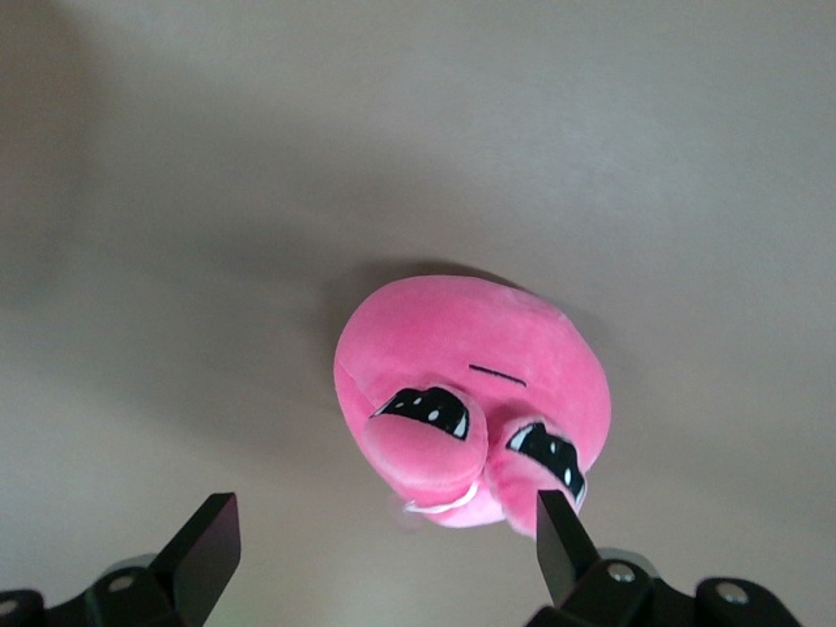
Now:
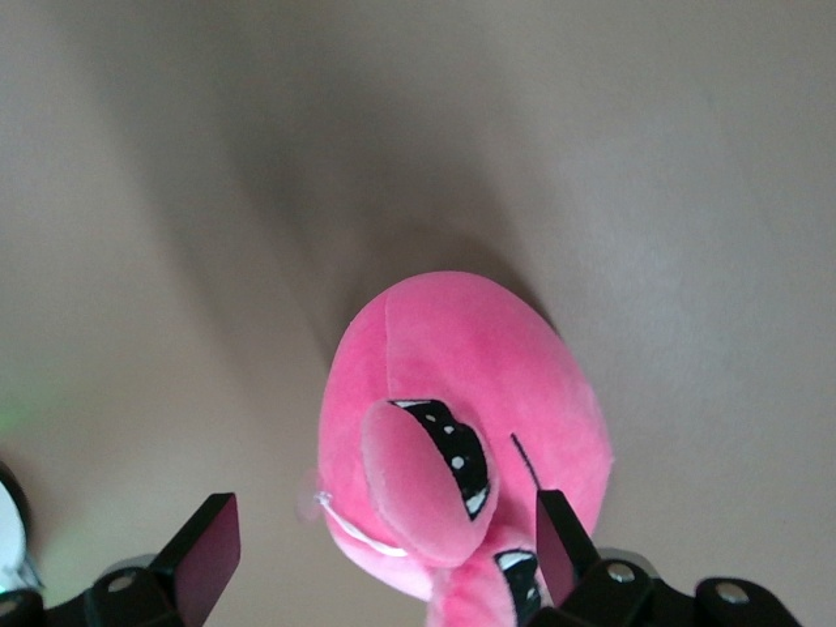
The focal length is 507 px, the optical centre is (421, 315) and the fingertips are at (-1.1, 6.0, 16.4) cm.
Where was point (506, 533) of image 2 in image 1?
[505, 428]
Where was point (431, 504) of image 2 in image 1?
[425, 452]
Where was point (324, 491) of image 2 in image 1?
[408, 502]
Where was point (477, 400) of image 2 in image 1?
[429, 366]
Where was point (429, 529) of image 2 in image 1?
[436, 467]
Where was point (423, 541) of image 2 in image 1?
[439, 476]
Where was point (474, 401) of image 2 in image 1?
[428, 368]
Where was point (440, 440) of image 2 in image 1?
[413, 412]
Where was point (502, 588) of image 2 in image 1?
[524, 460]
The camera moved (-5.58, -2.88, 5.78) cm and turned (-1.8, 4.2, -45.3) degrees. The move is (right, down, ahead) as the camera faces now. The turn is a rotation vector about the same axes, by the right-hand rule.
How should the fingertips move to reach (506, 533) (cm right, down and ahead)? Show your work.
Match in image 1: (505, 428)
Lens distortion: small
Without the rotation = (505, 428) rotated by (1.8, -4.2, 45.3) degrees = (373, 425)
Shift in x = 373 − 506 = -133 px
Pixels from centre = 373 − 421 = -48 px
Depth = (focal length × move right − pixels from centre × move ahead) ÷ shift = (507 × (-5.58) − (-48) × 5.78) ÷ (-133) = (-2829.06 − (-277.44)) ÷ (-133) = -2551.62 ÷ (-133) = 19.2 cm
Right of the camera = (x − centre x) × depth ÷ focal length = (506 − 421) × 19.2 ÷ 507 = 3.2 cm
Down from the camera = (y − centre y) × depth ÷ focal length = (533 − 315) × 19.2 ÷ 507 = 8.3 cm
From the fingertips = (right, down, depth) − fingertips = (3.2, 8.3, 19.2) − (-1.1, 6.0, 16.4) = (4.3, 2.3, 2.8) cm
Would the fingertips close on that exact spot? no
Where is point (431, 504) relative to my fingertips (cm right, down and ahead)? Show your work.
Match in image 1: (425, 452)
Lens distortion: small
Without the rotation = (425, 452) rotated by (1.8, -4.2, 45.3) degrees = (299, 386)
Shift in x = 299 − 431 = -132 px
Pixels from centre = 299 − 421 = -122 px
Depth = (focal length × move right − pixels from centre × move ahead) ÷ shift = (507 × (-5.58) − (-122) × 5.78) ÷ (-132) = (-2829.06 − (-705.16)) ÷ (-132) = -2123.9 ÷ (-132) = 16.1 cm
Right of the camera = (x − centre x) × depth ÷ focal length = (431 − 421) × 16.1 ÷ 507 = 0.3 cm
Down from the camera = (y − centre y) × depth ÷ focal length = (504 − 315) × 16.1 ÷ 507 = 6.0 cm
From the fingertips = (right, down, depth) − fingertips = (0.3, 6.0, 16.1) − (-1.1, 6.0, 16.4) = (1.4, 0.0, -0.3) cm
Would the fingertips close on that exact spot? yes
